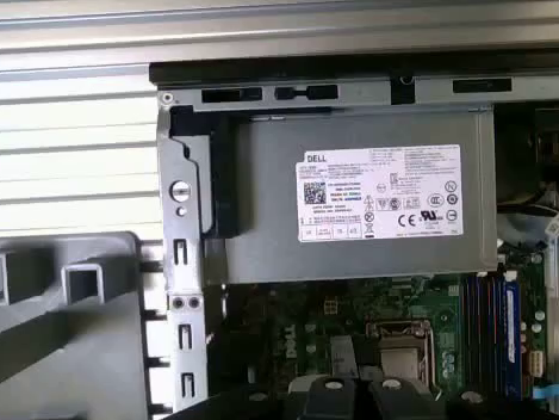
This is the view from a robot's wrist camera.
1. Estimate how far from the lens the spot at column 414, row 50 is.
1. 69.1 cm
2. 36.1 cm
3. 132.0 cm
2.
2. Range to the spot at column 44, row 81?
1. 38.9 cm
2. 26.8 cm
1.
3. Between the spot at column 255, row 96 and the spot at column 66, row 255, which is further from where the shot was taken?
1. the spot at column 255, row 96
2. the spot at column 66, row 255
2.
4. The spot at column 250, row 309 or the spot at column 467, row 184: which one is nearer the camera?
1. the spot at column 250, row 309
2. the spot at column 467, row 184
2.
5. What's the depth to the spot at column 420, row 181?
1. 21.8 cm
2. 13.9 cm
1.
